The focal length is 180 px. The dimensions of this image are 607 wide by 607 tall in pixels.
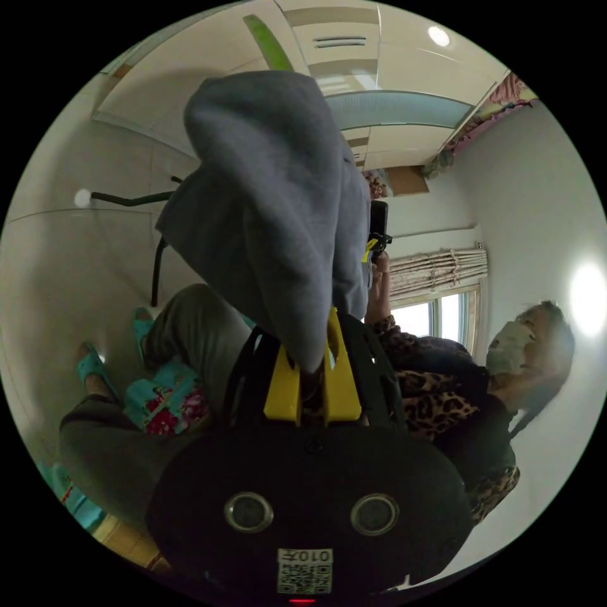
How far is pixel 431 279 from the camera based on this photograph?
2.204 m

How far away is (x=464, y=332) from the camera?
2.677m

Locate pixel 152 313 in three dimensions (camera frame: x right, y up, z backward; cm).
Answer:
(-78.6, -1.5, -71.3)

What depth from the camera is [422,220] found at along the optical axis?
2.222 metres

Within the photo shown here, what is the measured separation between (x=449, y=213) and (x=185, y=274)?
3.589 m

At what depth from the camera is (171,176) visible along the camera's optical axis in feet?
2.568

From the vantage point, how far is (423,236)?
2.227 m

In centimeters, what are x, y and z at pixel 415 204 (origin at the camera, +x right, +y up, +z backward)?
(172.2, 166.3, -218.2)

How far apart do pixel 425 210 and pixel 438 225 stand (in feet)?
1.037

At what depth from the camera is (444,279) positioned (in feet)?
7.083

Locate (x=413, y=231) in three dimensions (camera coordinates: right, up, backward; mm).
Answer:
(1679, 1219, -2296)

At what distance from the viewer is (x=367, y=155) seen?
1.554m

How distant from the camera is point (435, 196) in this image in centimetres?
205.5

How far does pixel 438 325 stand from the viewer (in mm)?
2767
